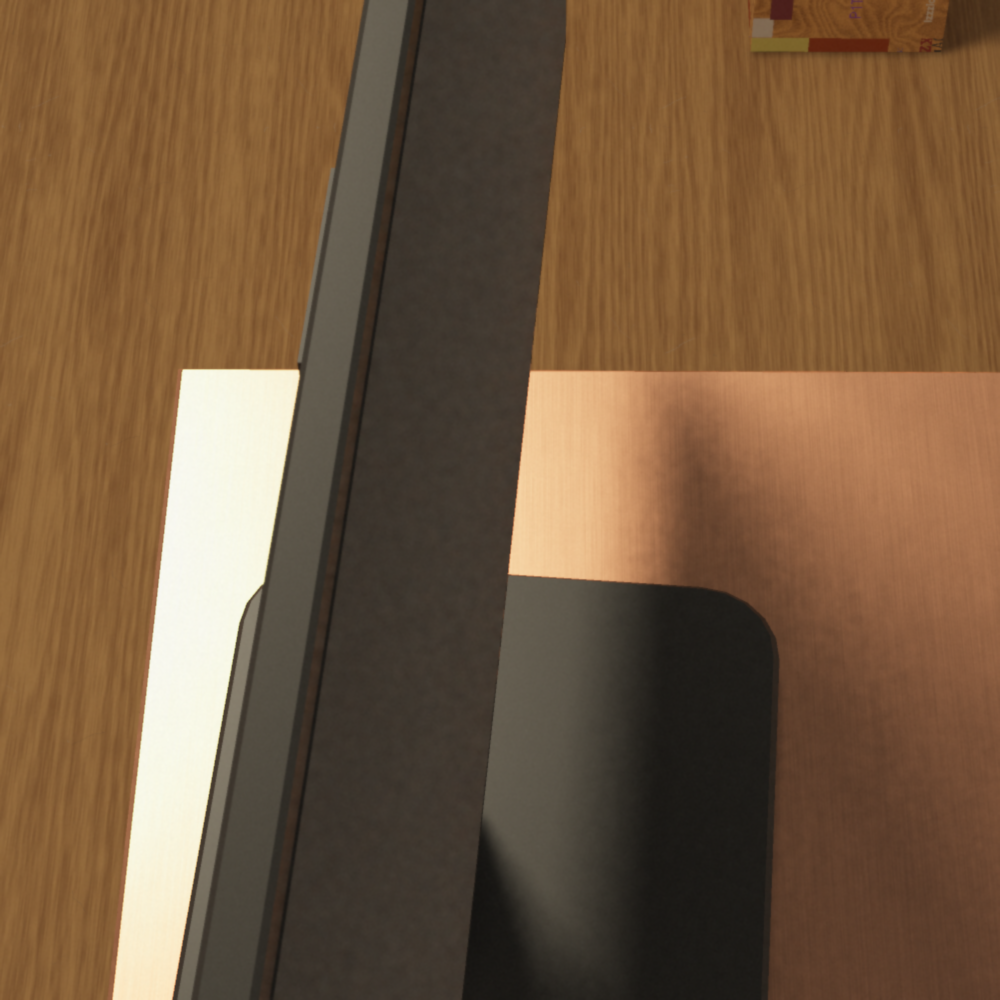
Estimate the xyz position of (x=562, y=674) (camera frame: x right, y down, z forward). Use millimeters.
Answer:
(19, 54, 826)

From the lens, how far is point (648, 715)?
81.6cm

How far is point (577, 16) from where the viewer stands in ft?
7.518

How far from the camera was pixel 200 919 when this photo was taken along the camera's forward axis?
2.550 ft

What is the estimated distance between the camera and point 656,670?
82.6 cm

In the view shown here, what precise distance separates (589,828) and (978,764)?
0.403 ft

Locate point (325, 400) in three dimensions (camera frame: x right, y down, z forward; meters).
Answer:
(-0.024, -0.014, 0.366)

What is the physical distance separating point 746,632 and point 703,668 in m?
0.019

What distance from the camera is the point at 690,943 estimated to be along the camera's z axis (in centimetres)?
77.1

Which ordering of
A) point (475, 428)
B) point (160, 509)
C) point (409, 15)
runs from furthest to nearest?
1. point (160, 509)
2. point (475, 428)
3. point (409, 15)

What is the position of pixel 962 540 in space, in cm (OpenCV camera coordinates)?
(15.0, 1.3, 86.6)

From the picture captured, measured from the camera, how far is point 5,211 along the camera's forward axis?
216.7 centimetres

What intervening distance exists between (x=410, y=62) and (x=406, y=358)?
48 millimetres

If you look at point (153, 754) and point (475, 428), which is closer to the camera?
point (475, 428)

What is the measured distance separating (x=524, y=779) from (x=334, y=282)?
441 millimetres

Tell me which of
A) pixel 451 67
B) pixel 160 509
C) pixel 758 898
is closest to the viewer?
pixel 451 67

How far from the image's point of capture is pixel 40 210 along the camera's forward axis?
216.7 centimetres

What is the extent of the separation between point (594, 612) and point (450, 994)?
23.4 centimetres

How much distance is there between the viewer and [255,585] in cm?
85.9

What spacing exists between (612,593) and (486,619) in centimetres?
18.4

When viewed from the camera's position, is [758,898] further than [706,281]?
No

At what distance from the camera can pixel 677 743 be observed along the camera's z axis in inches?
31.90

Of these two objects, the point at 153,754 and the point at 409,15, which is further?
the point at 153,754
